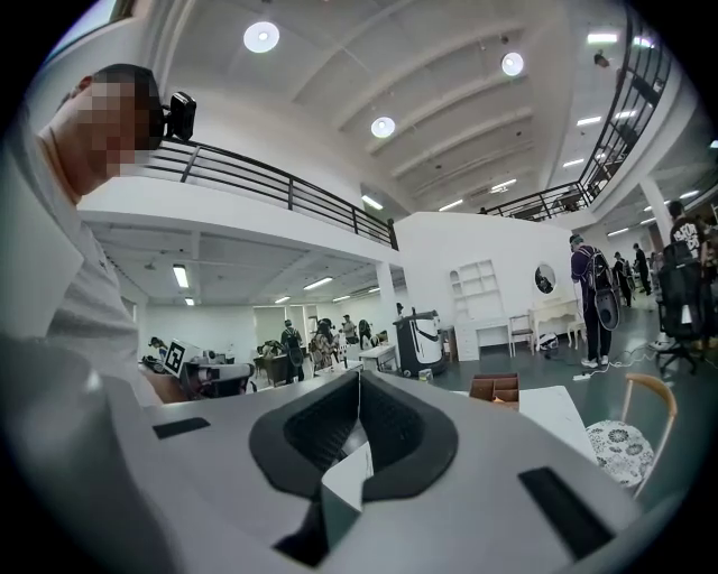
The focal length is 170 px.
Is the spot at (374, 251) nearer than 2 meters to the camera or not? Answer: Nope.
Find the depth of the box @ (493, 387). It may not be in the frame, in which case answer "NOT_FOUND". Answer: 0.50 meters.
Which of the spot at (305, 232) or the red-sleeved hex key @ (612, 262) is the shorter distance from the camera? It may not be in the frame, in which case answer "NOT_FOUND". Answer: NOT_FOUND
